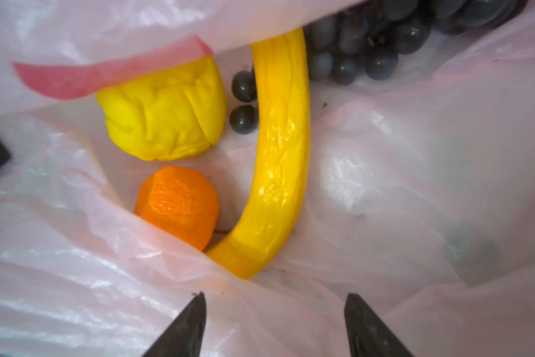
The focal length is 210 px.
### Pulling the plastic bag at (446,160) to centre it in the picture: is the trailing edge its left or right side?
right

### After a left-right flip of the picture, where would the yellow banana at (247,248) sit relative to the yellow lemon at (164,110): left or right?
left

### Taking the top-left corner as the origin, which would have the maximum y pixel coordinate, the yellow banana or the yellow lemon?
the yellow banana

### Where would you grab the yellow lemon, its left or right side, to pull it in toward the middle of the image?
right

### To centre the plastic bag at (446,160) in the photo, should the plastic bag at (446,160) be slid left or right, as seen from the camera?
left

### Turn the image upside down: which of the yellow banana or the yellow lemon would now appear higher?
the yellow banana

